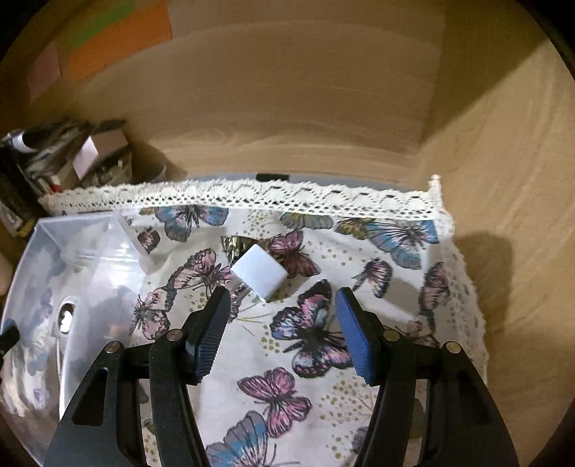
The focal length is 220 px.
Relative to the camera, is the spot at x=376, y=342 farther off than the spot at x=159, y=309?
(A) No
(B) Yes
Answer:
A
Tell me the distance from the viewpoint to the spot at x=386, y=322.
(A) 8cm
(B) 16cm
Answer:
B
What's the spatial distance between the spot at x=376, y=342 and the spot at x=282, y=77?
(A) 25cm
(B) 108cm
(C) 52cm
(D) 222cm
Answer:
A
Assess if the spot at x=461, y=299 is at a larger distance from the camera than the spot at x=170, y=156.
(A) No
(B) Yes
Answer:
A
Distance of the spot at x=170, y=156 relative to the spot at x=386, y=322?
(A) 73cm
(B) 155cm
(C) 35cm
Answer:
C
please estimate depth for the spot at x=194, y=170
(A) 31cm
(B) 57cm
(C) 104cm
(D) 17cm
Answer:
A
